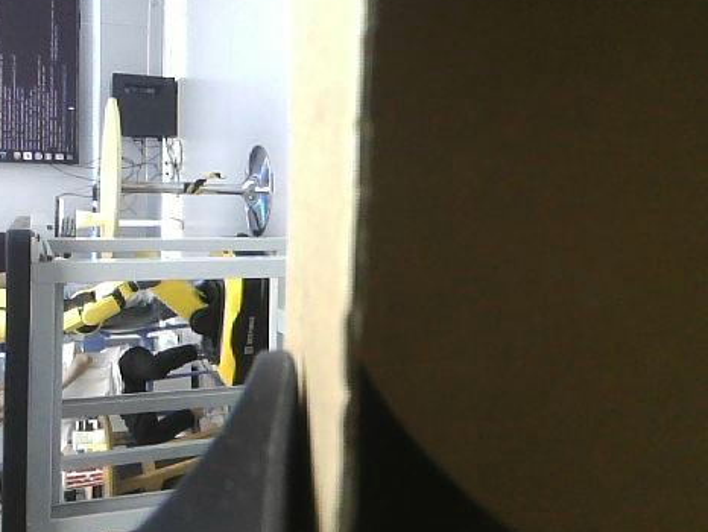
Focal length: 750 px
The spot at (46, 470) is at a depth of 1.50 m.
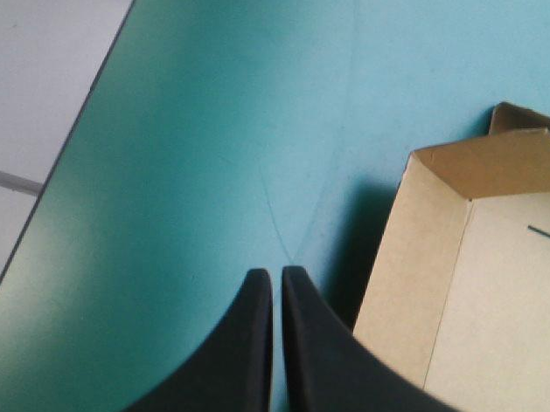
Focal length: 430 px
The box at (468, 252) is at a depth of 0.38 m.
